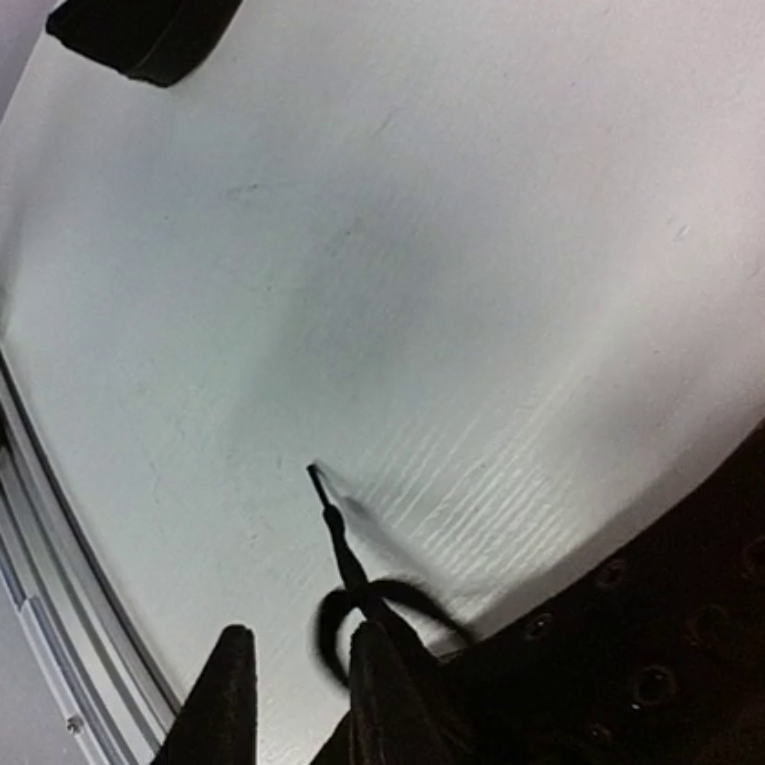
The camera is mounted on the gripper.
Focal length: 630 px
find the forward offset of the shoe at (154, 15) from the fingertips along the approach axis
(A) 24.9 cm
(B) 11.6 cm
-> A
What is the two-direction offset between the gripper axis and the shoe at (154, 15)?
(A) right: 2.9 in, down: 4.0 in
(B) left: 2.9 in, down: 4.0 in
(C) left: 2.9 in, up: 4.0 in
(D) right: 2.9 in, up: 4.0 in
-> C
